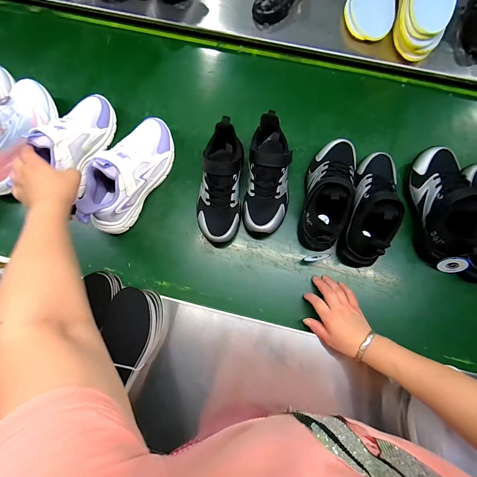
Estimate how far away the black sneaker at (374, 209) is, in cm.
47.3
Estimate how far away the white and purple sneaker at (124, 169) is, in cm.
48.5
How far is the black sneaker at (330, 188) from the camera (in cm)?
48.0
